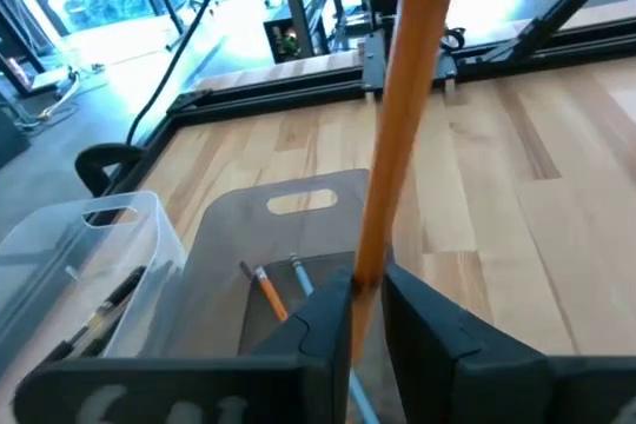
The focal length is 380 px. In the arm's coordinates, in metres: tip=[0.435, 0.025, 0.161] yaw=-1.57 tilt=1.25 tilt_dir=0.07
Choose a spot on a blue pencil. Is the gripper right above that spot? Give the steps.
Blue pencil: at (300, 277)
Going straight down, the gripper lands: below the image
Error right in the image ~ -0.067 m
Error up in the image ~ 0.146 m
Image right, in the arm's axes = (cos(yaw), sin(yaw)) = (cos(-1.57), sin(-1.57)) = (0.001, -1.000)
Image up, in the arm's axes = (-sin(yaw), cos(yaw)) = (1.000, 0.001)
Move = error right * image right + error up * image up = -0.067 * (0.001, -1.000) + 0.146 * (1.000, 0.001) = (0.146, 0.067) m
Goal = tip + move = (0.435, 0.025) + (0.146, 0.067) = (0.581, 0.092) m
Distance to move = sqrt(0.146**2 + 0.067**2) = 0.161 m
Lined up (within 0.02 m)? 0.161 >= 0.02, so no
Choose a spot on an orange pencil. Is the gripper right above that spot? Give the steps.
Orange pencil: at (269, 292)
Going straight down, the gripper lands: below the image
Error right in the image ~ -0.094 m
Error up in the image ~ 0.134 m
Image right, in the arm's axes = (cos(yaw), sin(yaw)) = (cos(-1.57), sin(-1.57)) = (0.001, -1.000)
Image up, in the arm's axes = (-sin(yaw), cos(yaw)) = (1.000, 0.001)
Move = error right * image right + error up * image up = -0.094 * (0.001, -1.000) + 0.134 * (1.000, 0.001) = (0.134, 0.094) m
Goal = tip + move = (0.435, 0.025) + (0.134, 0.094) = (0.569, 0.119) m
Distance to move = sqrt(0.134**2 + 0.094**2) = 0.164 m
Lined up (within 0.02 m)? 0.164 >= 0.02, so no
